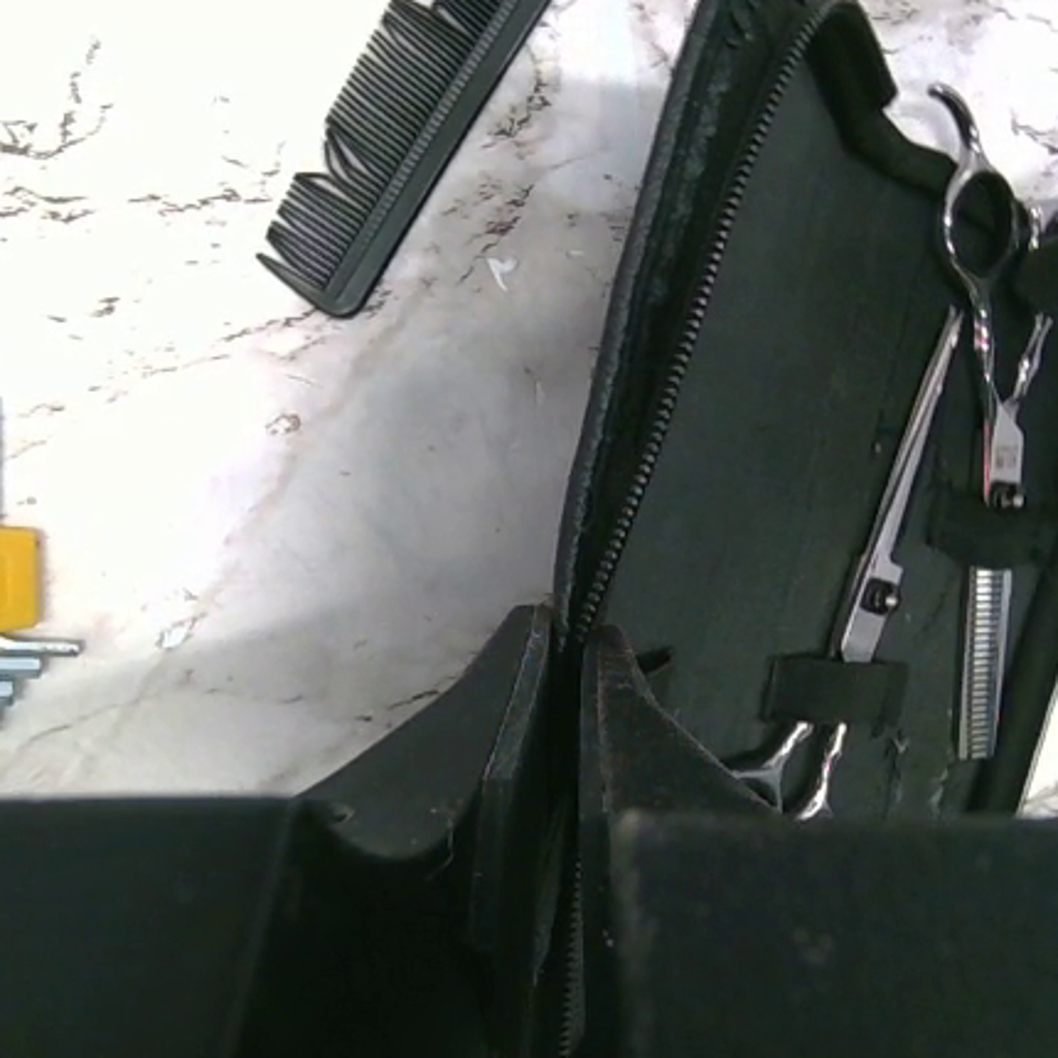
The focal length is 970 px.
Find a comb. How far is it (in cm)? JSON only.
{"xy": [434, 60], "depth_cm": 17.9}
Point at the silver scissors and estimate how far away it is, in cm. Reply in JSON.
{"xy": [1024, 225], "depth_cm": 23.8}
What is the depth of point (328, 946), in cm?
3.6
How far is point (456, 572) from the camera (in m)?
0.199
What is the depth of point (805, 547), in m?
0.227
